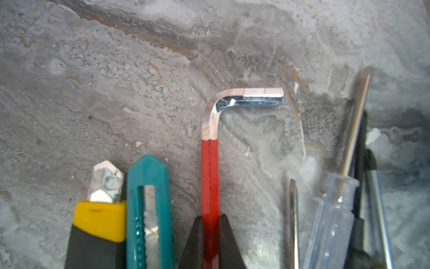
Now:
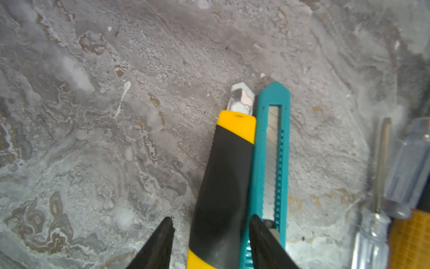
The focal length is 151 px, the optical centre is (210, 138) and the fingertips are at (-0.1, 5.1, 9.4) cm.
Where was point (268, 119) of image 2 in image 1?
[143, 203]
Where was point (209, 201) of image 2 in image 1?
out of view
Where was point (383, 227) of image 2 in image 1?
out of view
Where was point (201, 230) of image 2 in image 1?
out of view
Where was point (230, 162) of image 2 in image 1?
out of view
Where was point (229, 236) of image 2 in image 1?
out of view
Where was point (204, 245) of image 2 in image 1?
out of view
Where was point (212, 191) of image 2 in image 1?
out of view
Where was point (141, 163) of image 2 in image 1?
out of view
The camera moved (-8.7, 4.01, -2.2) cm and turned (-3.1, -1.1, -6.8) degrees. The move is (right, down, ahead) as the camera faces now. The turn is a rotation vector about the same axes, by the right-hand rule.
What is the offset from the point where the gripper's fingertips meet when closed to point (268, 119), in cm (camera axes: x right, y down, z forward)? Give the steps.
Same point in image 1: (143, 203)
Lens distortion: small
Corrected for the turn = (143, 203) rotated by (3.1, 1.1, 6.8) degrees = (141, 185)
Disparity in x = 141 - 268 = -127 px
Pixels from centre = 141 - 210 = -69 px
Depth = (focal length · move right - pixels from centre · move ahead) / disparity = (151 · (-8.7) - (-69) · (-2.2)) / (-127) = (-1313.7 - 151.8) / (-127) = -1465.5 / (-127) = 11.5 cm
Right of the camera = (x - centre x) · depth / focal length = (268 - 210) · 11.5 / 151 = 4.4 cm
Down from the camera = (y - centre y) · depth / focal length = (119 - 138) · 11.5 / 151 = -1.4 cm
Offset = (right, down, depth) - fingertips = (4.4, -1.4, 11.5) - (-0.1, 5.1, 9.4) = (4.5, -6.5, 2.1) cm
Between the fingers? no
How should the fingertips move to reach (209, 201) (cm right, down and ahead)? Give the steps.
Same point in image 1: out of view, so can't triangulate
Depth ≈ 10.8 cm
Right of the camera ≈ -0.1 cm
Down from the camera ≈ 4.2 cm
Offset = (right, down, depth) - fingertips = (-0.1, 4.2, 10.8) - (-0.1, 5.1, 9.4) = (0.0, -0.9, 1.4) cm
Between the fingers? no
